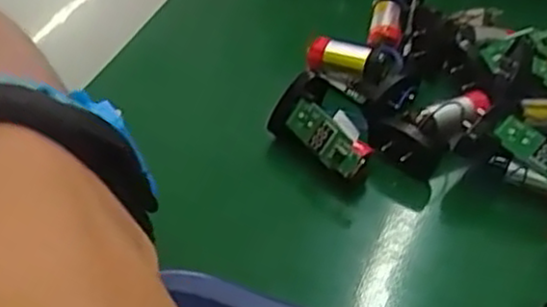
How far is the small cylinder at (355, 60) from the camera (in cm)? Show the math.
Opposite edges: (306, 52), (391, 69)
Real size ~ 4.0 cm
Size in pixels = sqrt((391 - 306)**2 + (69 - 52)**2) = 87 px
Focal length ~ 730 px
Depth = focal length * real size / size in pixels = 730 * 4.0 / 87 = 33.6 cm
